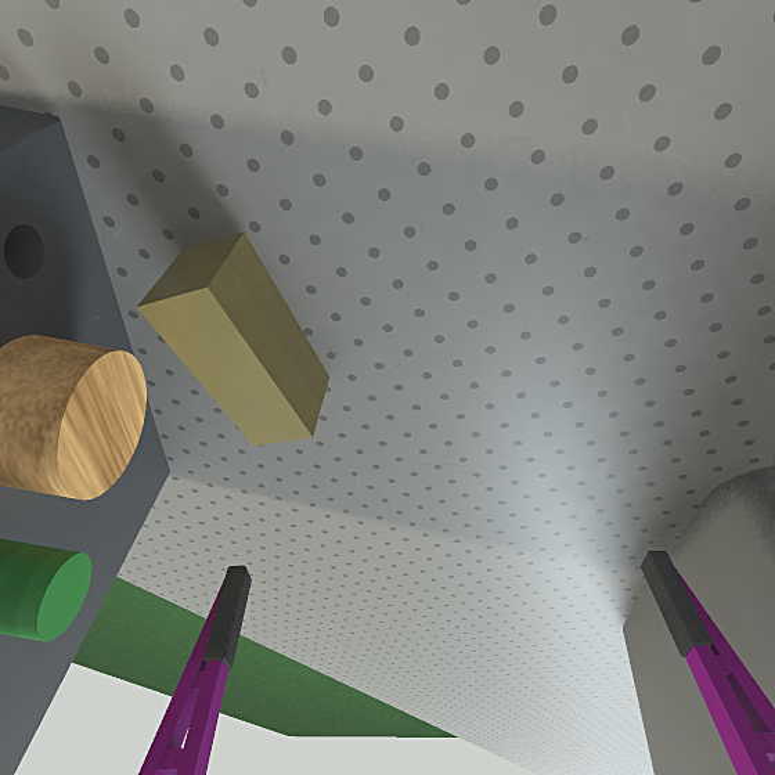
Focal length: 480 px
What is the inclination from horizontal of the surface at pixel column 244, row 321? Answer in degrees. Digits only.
90
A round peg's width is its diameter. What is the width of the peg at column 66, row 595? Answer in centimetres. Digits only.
2
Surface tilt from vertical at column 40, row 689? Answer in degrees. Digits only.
0
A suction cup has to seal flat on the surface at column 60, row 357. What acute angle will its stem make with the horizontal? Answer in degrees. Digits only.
9
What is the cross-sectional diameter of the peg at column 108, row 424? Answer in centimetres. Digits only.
4
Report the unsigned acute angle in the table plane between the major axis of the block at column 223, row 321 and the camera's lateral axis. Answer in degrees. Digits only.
70
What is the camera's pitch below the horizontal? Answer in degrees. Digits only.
44
